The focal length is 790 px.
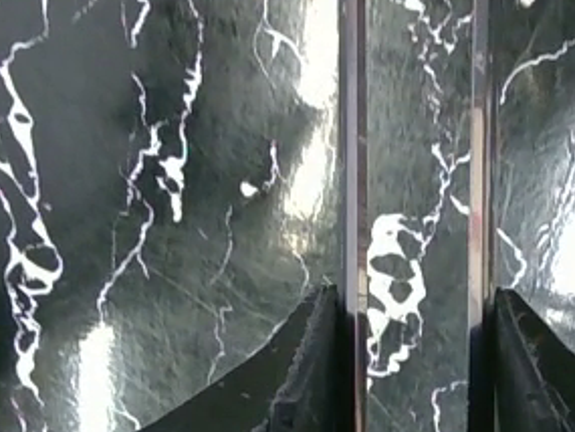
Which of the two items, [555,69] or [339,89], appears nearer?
[555,69]

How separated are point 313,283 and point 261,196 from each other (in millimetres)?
40

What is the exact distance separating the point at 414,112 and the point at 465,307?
3.04 inches

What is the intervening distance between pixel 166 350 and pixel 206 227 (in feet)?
0.21

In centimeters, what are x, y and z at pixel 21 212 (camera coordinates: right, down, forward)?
(-10.9, -0.1, 35.2)

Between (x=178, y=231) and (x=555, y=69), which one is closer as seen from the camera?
(x=555, y=69)

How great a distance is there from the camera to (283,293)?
32.0 centimetres

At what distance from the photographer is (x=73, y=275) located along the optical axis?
35.6 centimetres

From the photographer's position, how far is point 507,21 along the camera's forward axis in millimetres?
246

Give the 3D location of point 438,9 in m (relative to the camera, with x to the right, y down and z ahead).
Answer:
(0.050, -0.068, 0.253)

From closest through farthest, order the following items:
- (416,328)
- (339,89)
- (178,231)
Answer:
(339,89) < (416,328) < (178,231)

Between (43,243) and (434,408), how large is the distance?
17.8 cm

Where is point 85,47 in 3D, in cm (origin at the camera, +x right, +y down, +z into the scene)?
(-7.3, -6.3, 30.9)

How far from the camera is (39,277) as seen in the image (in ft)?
1.19

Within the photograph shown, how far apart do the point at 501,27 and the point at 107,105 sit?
0.15 meters

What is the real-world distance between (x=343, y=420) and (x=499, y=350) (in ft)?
0.09

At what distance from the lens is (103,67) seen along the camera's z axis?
30.9 cm

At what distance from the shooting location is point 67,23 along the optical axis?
0.31 m

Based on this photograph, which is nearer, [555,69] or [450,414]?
[555,69]

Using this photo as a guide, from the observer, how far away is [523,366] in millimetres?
99

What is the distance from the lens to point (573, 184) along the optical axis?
0.26 metres

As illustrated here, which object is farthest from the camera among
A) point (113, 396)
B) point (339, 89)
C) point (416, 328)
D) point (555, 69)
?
point (113, 396)

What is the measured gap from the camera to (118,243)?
0.34 meters
